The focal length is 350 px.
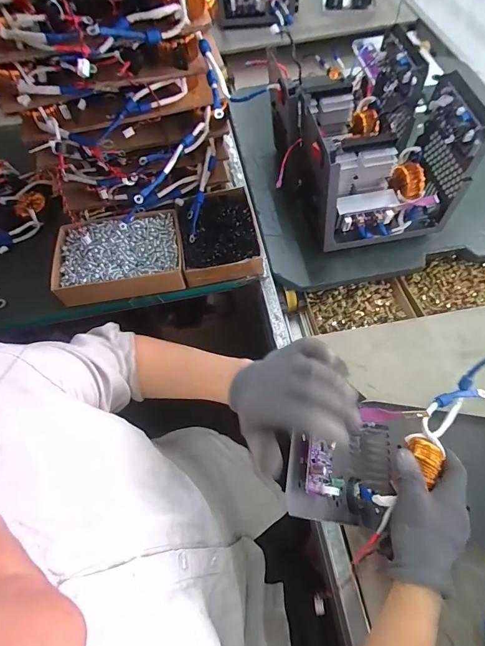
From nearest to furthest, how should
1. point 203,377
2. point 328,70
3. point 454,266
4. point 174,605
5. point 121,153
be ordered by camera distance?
point 174,605 < point 203,377 < point 121,153 < point 454,266 < point 328,70

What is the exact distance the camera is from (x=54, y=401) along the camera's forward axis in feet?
0.95

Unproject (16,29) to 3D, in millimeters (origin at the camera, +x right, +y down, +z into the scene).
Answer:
(-259, -336, 393)

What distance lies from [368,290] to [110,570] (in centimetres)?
52.8

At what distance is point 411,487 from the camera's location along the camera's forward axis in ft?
1.12

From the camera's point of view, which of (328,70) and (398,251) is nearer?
(398,251)

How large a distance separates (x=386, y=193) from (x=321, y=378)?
1.368 ft

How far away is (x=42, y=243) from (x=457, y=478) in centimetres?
76.1

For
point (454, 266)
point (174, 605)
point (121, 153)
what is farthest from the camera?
point (454, 266)

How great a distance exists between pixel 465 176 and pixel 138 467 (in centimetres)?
56.9

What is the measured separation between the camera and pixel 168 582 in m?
0.29

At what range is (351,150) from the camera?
21.75 inches

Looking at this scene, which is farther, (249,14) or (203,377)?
(249,14)

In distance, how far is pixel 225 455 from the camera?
576 mm

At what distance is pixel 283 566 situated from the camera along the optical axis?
530 mm

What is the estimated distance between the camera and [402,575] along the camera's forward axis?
322 mm

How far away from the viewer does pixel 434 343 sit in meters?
0.53

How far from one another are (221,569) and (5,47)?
66.0 centimetres

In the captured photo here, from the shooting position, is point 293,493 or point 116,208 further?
point 116,208

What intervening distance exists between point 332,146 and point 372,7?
35.54 inches

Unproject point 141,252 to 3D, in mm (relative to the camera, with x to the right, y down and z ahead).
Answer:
(-173, -120, 592)

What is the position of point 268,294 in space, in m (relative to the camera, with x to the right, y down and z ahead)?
(0.043, -0.049, 0.579)

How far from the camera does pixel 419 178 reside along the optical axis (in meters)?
0.56
